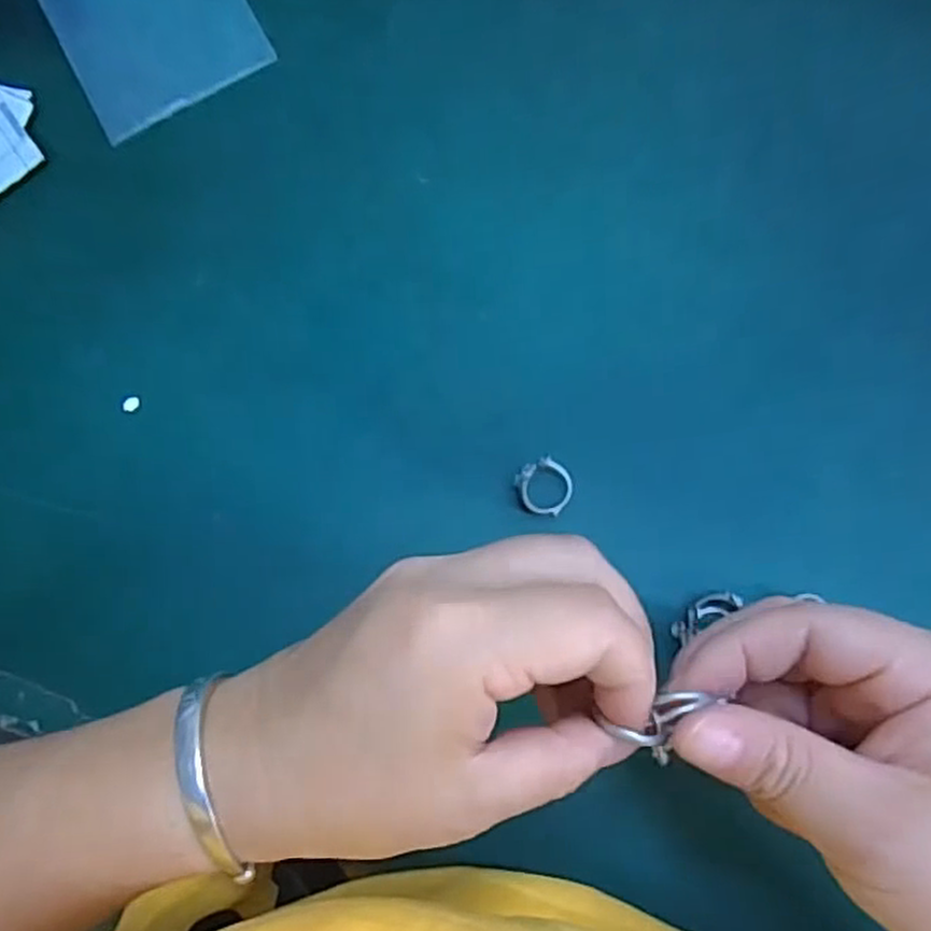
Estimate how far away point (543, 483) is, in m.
0.316
